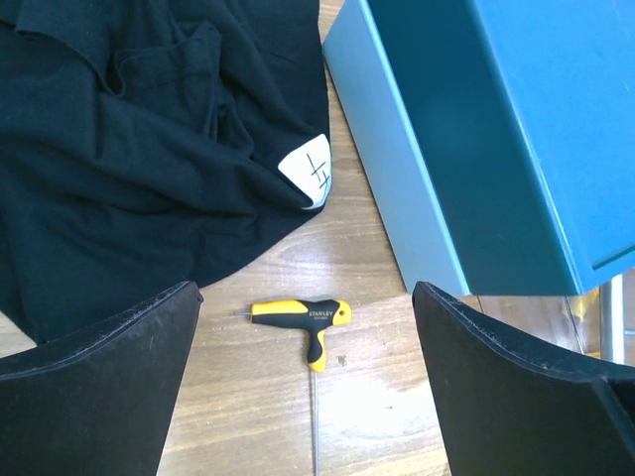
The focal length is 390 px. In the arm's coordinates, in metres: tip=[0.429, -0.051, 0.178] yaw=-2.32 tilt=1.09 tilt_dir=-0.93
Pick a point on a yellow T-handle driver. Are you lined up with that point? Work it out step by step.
Yellow T-handle driver: pixel (299, 317)
Spot straight below the gripper: (245, 302)
Gap right in the image: about 0.038 m
Gap up in the image: about -0.011 m
Image right, in the arm's axes = (cos(yaw), sin(yaw)) = (cos(-2.32), sin(-2.32)) = (-0.681, -0.732)
Image up, in the arm's axes = (-sin(yaw), cos(yaw)) = (0.732, -0.681)
Move = gap right * image right + gap up * image up = 0.038 * (-0.681, -0.732) + (-0.011) * (0.732, -0.681) = (-0.034, -0.020) m
Target = tip + move = (0.429, -0.051) + (-0.034, -0.020) = (0.395, -0.071) m
Length of the move = sqrt((-0.034)^2 + (-0.020)^2) = 0.039 m
Lined up (within 0.02 m)? 0.039 >= 0.02, so no
